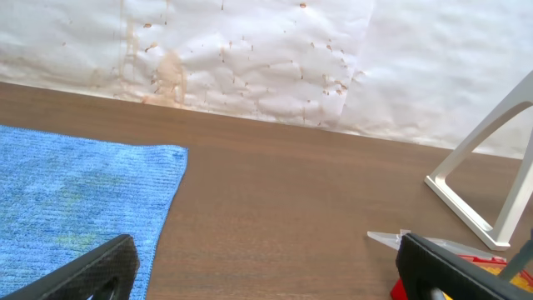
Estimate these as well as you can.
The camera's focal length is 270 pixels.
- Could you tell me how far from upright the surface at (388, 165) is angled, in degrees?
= 90
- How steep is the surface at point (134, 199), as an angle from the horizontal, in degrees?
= 1
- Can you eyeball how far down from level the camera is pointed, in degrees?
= 29
